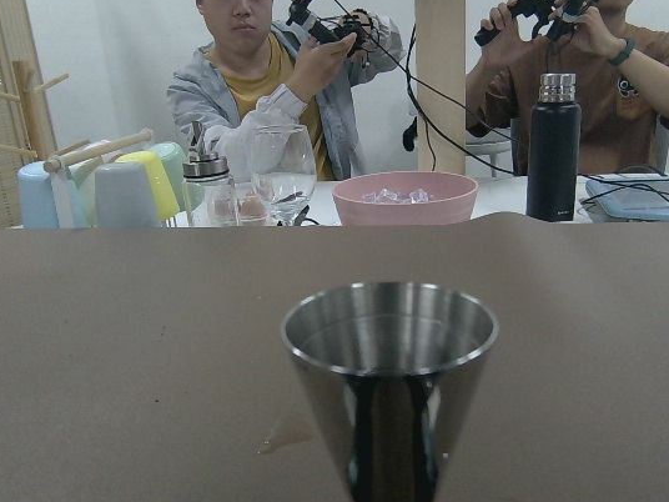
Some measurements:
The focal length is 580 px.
**Of the spot at column 231, row 325 and the spot at column 588, row 428, which is a longer way from the camera? Return JSON.**
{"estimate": "spot at column 231, row 325"}

**From where the camera sits, does the spot at column 577, row 416 lie nearer than the spot at column 532, row 197? Return JSON.**
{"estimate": true}

**Estimate how far from the lens the spot at column 544, row 311 is. In meters, please. Return JSON.**
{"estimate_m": 0.384}

**closer to camera: the spot at column 102, row 237 or the spot at column 571, row 465? Return JSON.**
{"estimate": "spot at column 571, row 465"}

